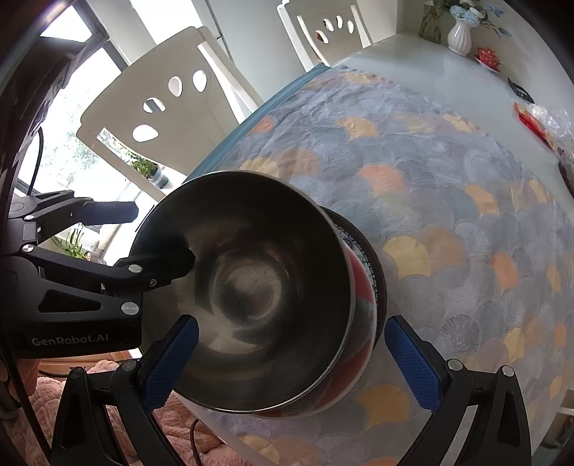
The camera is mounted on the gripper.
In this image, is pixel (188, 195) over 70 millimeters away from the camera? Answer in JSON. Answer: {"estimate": true}
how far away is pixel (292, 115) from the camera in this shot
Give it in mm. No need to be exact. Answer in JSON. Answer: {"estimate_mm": 271}
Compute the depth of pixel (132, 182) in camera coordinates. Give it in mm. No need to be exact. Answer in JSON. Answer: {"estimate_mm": 318}
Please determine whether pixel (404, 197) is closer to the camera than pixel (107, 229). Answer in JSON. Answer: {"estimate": true}
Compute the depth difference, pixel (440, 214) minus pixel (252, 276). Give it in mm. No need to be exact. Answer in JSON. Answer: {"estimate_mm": 56}
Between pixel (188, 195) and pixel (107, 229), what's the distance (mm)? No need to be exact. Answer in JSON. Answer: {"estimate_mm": 1066}
